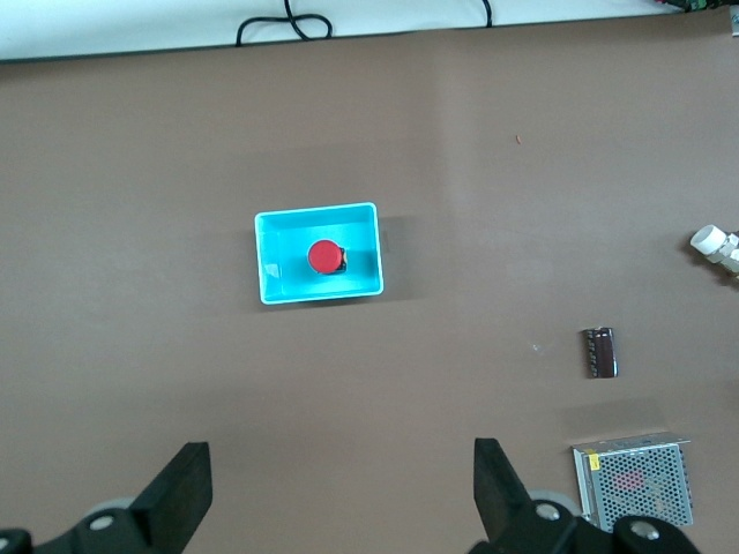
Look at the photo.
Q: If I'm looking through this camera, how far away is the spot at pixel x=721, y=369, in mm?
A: 569
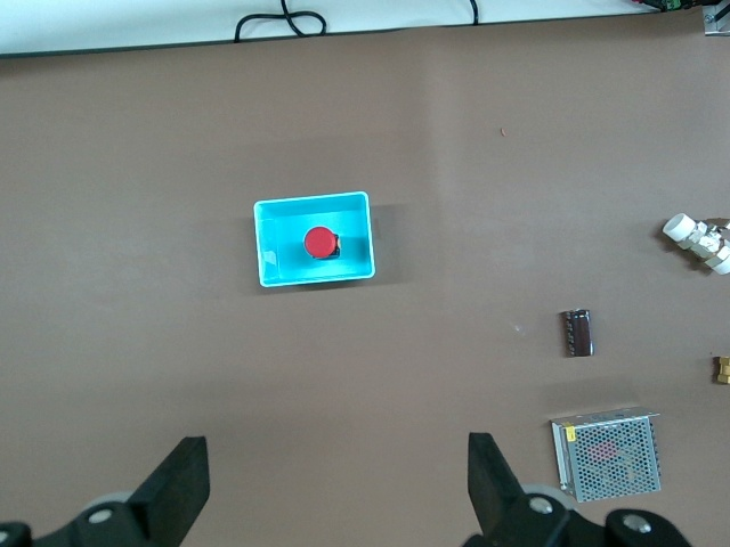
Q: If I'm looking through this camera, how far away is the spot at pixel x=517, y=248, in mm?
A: 613
